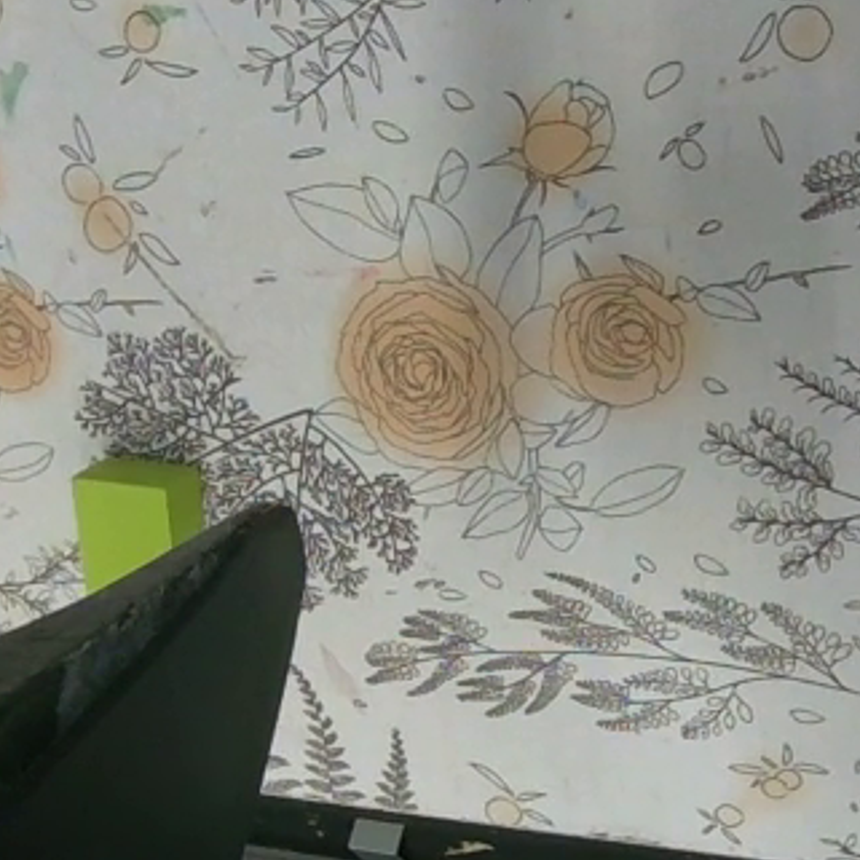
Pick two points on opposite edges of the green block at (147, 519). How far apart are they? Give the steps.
Physical size ≈ 2.7 cm
Edges: (80, 527), (202, 513)
Size in pixels = √((202 − 80)² + (527 − 513)²) = 123 px
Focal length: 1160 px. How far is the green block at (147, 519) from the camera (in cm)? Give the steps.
Distance = focal length × physical size ÷ size in pixels = 1160 × 2.7 ÷ 123 = 25.5 cm
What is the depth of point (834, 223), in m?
0.204
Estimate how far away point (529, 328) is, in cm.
22.6
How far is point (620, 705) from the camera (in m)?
0.245
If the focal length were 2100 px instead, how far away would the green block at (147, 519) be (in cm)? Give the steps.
Distance = focal length × physical size ÷ size in pixels = 2100 × 2.7 ÷ 123 = 46.1 cm
